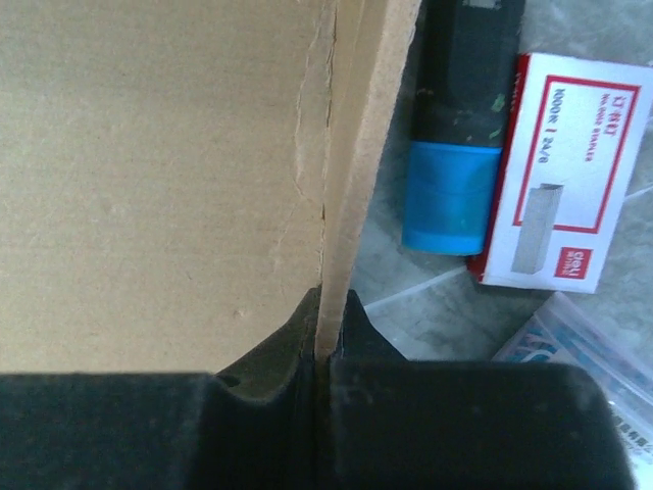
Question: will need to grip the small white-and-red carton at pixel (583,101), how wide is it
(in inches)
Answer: 1.5 in

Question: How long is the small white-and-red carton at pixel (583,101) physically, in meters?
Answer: 0.066 m

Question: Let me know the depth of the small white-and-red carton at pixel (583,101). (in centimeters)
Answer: 12.2 cm

